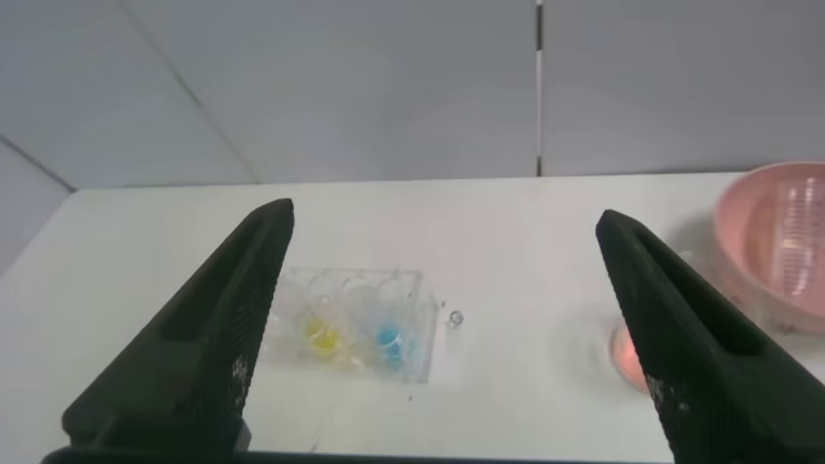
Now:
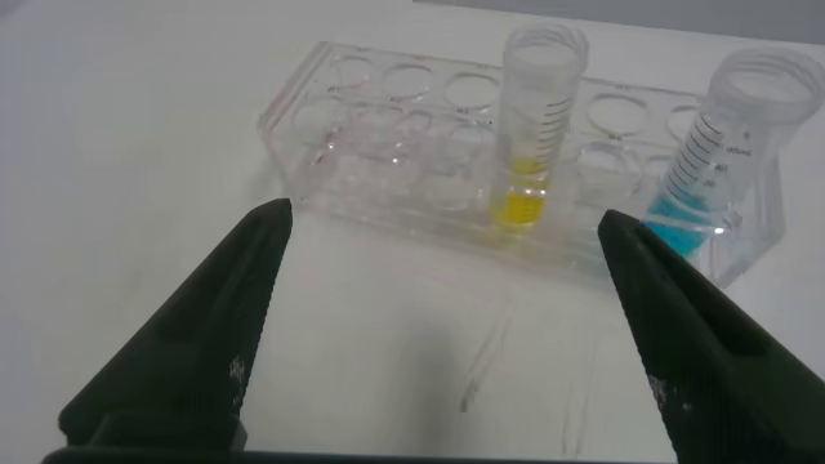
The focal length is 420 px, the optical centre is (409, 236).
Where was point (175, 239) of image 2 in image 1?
hidden
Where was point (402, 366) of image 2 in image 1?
[282, 446]
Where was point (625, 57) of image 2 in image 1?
[414, 209]
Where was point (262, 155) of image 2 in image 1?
hidden
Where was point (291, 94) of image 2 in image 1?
hidden
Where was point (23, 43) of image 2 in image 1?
[52, 268]
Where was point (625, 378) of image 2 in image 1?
[392, 430]
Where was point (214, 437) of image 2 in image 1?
on the gripper
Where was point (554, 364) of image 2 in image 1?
[358, 429]
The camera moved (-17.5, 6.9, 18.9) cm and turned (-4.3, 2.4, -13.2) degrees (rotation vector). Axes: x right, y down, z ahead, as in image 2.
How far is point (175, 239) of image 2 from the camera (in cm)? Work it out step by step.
In image 1: hidden, so can't triangulate
Depth ≈ 27.6 cm
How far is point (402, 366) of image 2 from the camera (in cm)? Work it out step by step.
In image 1: (282, 446)
Lens distortion: small
Corrected for the turn = (282, 446) rotated by (4.3, -2.4, 13.2) degrees = (226, 376)
Shift in x = 226 - 402 = -176 px
Pixels from centre = 226 - 409 = -183 px
Depth = (focal length * move right - pixels from centre * move ahead) / shift = (420 * (-17.5) - (-183) * 18.9) / (-176) = (-7350 - (-3458.7)) / (-176) = -3891.3 / (-176) = 22.1 cm
